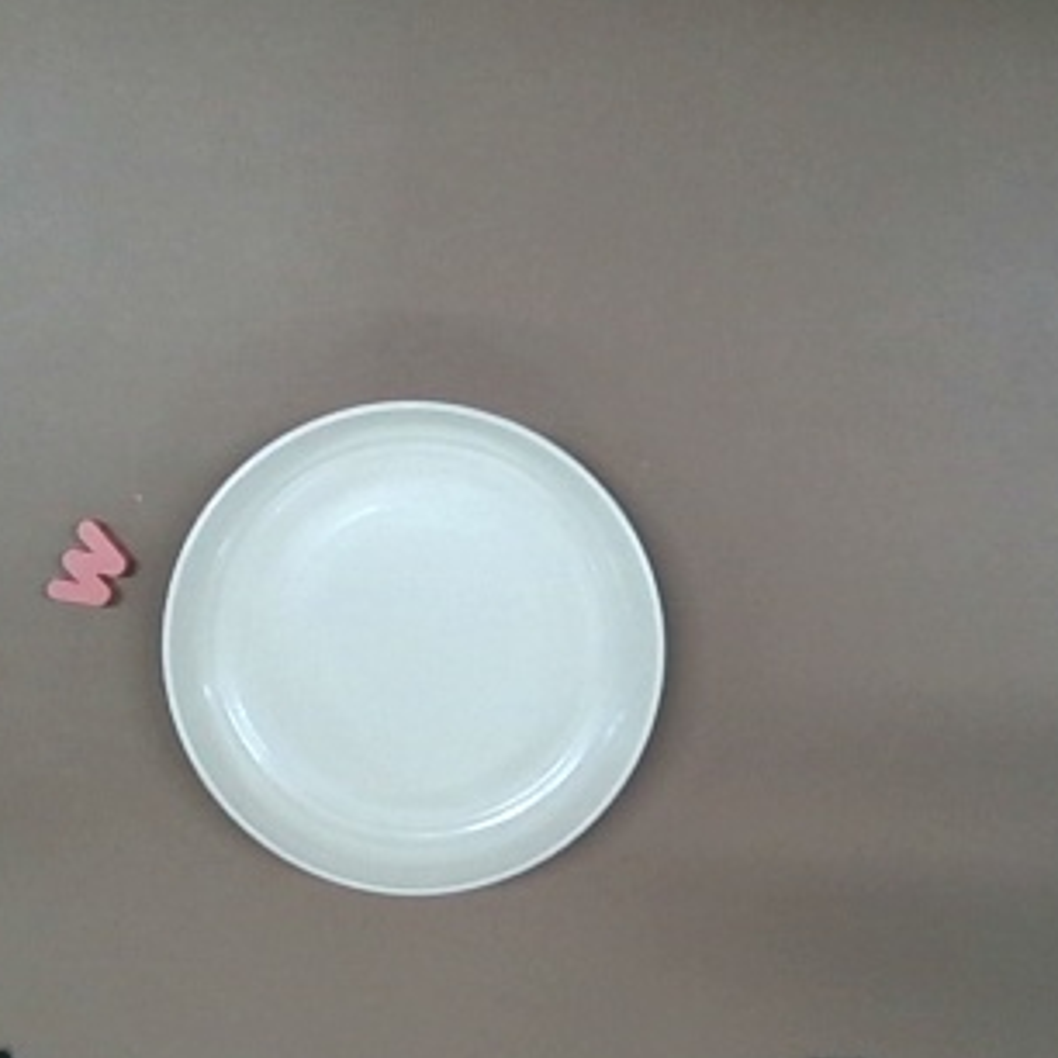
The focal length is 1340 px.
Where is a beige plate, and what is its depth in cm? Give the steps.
Location: (416, 651)
Endpoints: (164, 650), (665, 650)
Apparent span = 665 - 164 = 501 px
Physical span ~ 20.2 cm
Distance from the camera = focal length * physical span / apparent span = 1340 * 20.2 / 501 = 54.0 cm
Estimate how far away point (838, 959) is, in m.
0.575
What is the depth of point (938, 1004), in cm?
57.8
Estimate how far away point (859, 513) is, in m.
0.550
